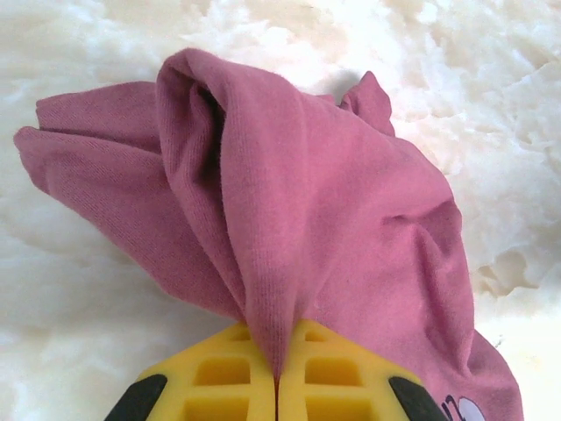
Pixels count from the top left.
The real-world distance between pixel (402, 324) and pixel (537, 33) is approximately 30.0 cm.
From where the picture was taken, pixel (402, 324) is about 16.3 cm away.
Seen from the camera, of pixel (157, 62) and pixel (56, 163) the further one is pixel (157, 62).
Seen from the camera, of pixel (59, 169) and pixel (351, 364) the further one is pixel (59, 169).
